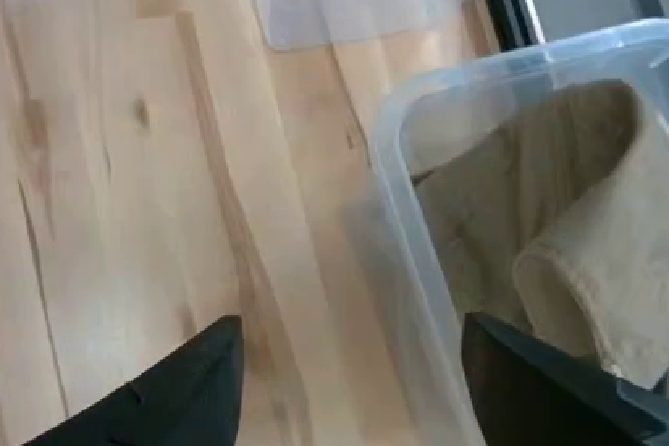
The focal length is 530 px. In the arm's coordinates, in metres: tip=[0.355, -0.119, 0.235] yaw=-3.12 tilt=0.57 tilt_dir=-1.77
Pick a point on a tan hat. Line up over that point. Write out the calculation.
Tan hat: pixel (590, 222)
Going straight down, the gripper lands at: (278, 350)
Offset right in the picture ≈ 0.083 m
Offset up in the picture ≈ 0.039 m
Picture right, in the arm's axes = (cos(yaw), sin(yaw)) = (cos(-3.12), sin(-3.12)) = (-1.000, -0.022)
Picture up, in the arm's axes = (-sin(yaw), cos(yaw)) = (0.022, -1.000)
Move = offset right × picture right + offset up × picture up = 0.083 × (-1.000, -0.022) + 0.039 × (0.022, -1.000) = (-0.082, -0.041) m
Target = tip + move = (0.355, -0.119) + (-0.082, -0.041) = (0.273, -0.160) m
Length of the move = √((-0.082)² + (-0.041)²) = 0.092 m
Already lined up (within 0.02 m)? 0.092 ≥ 0.02, so no
